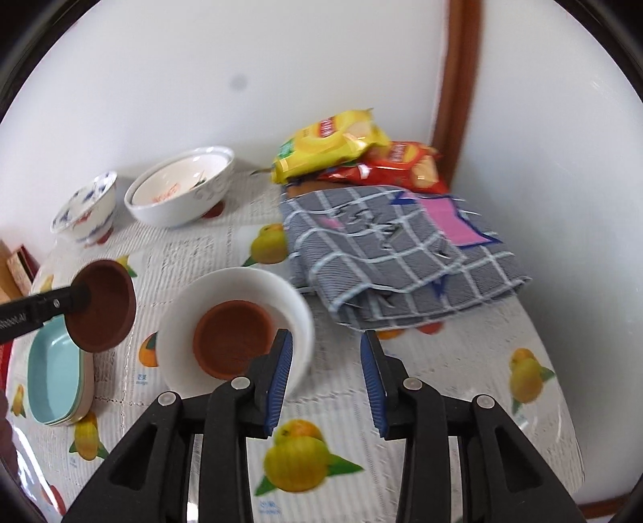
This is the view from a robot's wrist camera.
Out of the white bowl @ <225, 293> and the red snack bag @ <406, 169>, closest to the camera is the white bowl.
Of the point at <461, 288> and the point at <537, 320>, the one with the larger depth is the point at <537, 320>.
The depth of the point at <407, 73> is 35.5 centimeters.
